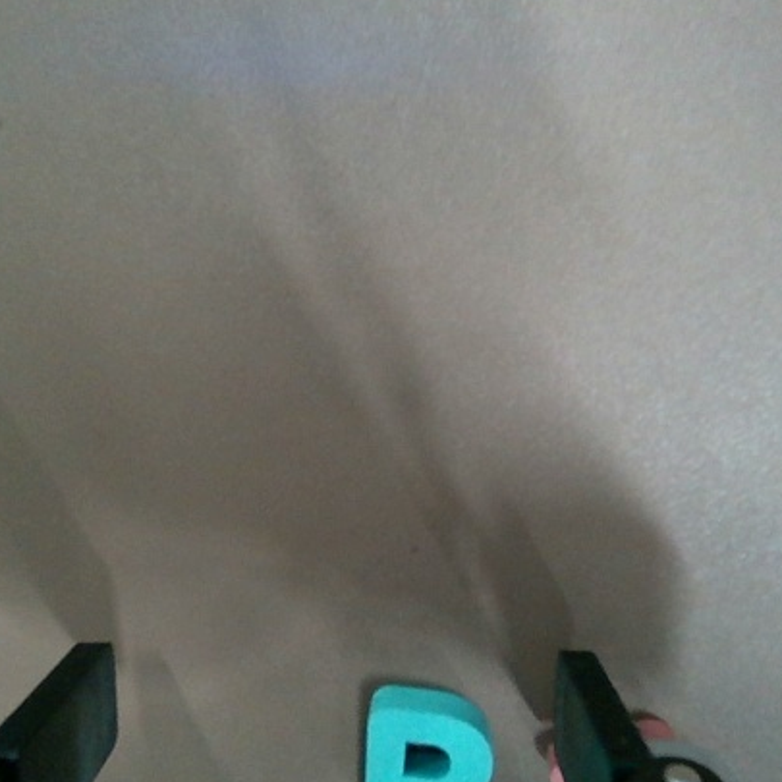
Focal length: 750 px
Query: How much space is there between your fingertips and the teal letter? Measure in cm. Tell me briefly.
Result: Something like 2.5 cm.
